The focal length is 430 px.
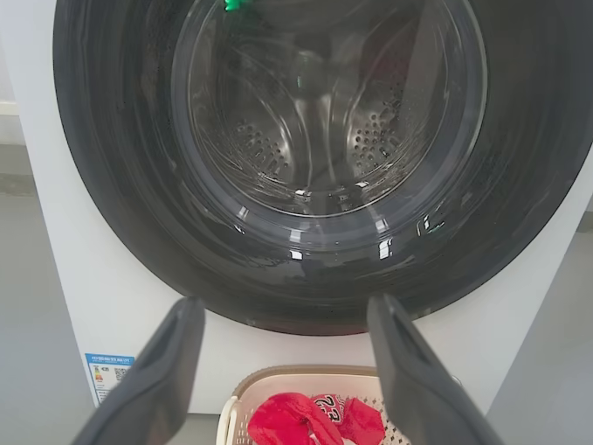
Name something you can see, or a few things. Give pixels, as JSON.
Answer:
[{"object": "drum", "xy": [320, 135]}]

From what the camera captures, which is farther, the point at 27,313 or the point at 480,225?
the point at 27,313

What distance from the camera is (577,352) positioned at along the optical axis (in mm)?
880

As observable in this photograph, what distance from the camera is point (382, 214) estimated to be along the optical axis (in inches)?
20.35

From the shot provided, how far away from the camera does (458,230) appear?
48.9 centimetres

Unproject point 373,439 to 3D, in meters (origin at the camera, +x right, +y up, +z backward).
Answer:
(0.098, -0.273, -0.511)

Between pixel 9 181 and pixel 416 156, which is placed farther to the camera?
pixel 9 181

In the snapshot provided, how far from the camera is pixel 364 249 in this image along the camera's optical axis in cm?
51.2

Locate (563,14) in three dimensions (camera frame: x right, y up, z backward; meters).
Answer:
(0.237, 0.183, -0.391)

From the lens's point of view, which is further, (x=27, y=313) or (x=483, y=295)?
(x=27, y=313)

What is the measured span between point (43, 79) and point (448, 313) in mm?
520

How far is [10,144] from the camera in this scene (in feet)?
3.931

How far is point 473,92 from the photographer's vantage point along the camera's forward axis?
0.454 m

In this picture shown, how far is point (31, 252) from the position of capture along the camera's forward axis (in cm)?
91.8

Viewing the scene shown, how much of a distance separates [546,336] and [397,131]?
0.702 metres

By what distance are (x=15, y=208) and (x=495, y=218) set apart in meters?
1.109

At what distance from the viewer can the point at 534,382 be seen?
0.786 metres

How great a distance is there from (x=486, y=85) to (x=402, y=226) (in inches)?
6.71
